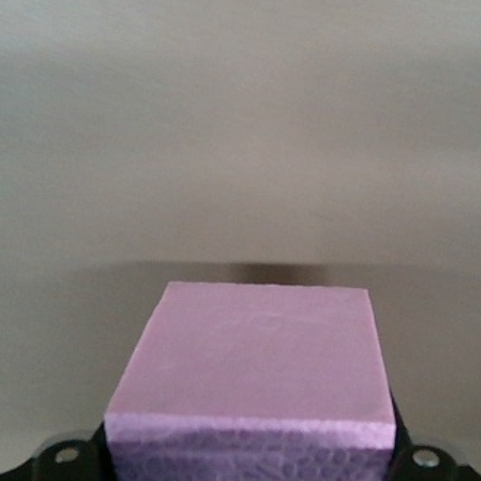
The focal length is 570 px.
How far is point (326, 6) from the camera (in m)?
0.173
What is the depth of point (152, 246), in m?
0.196
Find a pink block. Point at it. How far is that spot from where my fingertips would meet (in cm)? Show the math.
Where the fingertips would meet: pixel (261, 420), depth ~ 16.4 cm
Pink block: pixel (252, 427), depth ~ 11.0 cm
Forward = object depth - fingertip depth = 11.0 - 16.4 = -5.4 cm
Right of the fingertips ~ 0.2 cm
Down from the fingertips ~ -1.9 cm
Straight-line distance = sqrt(forward**2 + right**2 + down**2) = sqrt((-5.4)**2 + 0.2**2 + (-1.9)**2) = 5.7 cm
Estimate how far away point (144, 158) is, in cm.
18.7
